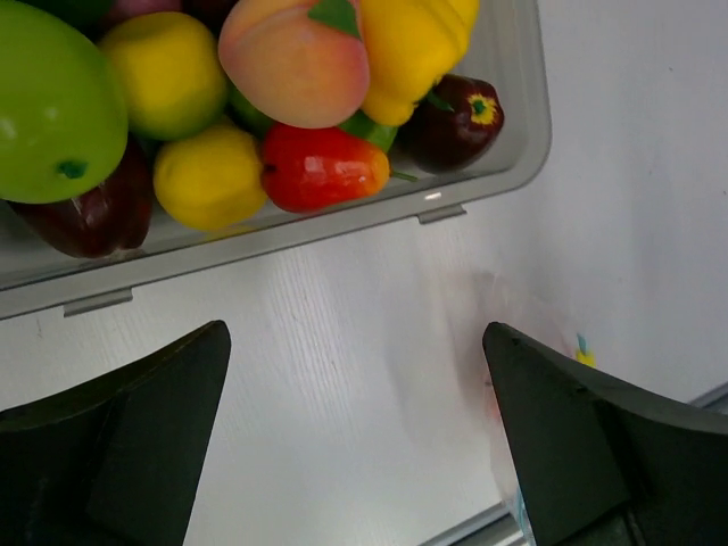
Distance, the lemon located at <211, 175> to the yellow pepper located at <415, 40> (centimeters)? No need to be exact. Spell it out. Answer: Fourteen centimetres.
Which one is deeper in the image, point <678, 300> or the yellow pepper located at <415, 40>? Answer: Point <678, 300>.
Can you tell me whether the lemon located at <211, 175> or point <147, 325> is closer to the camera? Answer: The lemon located at <211, 175>.
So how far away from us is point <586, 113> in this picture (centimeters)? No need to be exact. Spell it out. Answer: Forty-four centimetres.
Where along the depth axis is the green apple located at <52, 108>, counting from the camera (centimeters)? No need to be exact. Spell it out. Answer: Eighteen centimetres.
